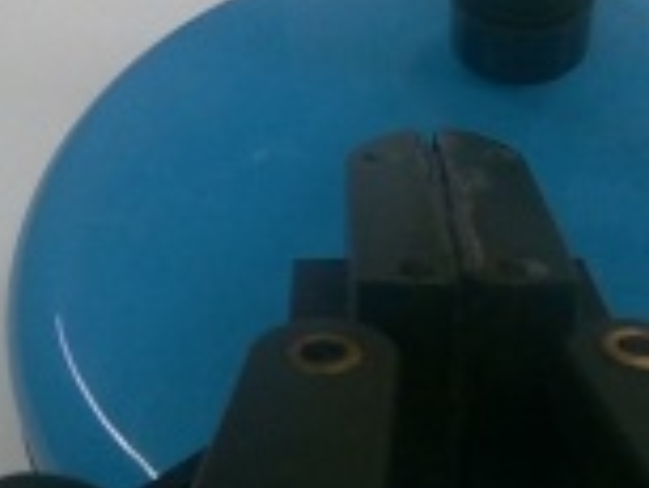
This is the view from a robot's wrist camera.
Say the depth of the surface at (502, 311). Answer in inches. around 3.2 inches
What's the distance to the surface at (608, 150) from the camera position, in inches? around 5.9 inches
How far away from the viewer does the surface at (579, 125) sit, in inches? around 6.0 inches
